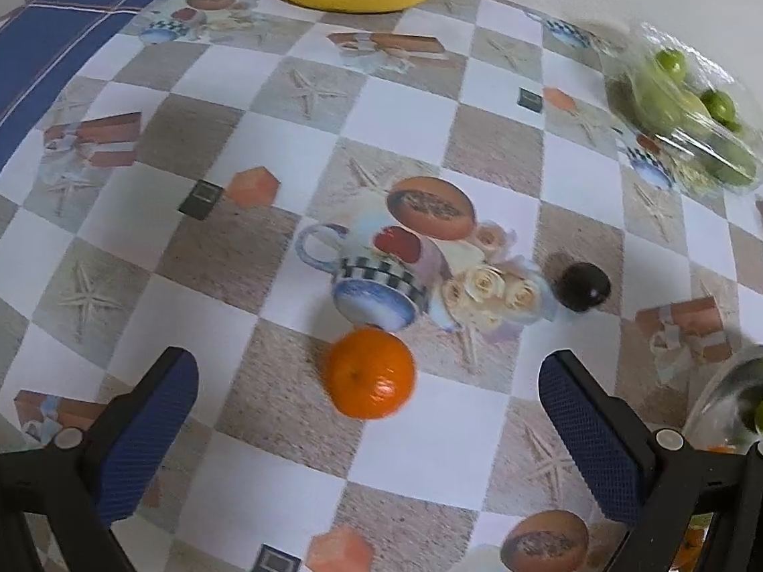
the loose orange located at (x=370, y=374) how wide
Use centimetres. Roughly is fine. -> ~4 cm
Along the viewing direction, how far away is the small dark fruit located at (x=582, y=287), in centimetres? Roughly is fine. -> ~20 cm
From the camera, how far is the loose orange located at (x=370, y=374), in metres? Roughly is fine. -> ~0.16 m
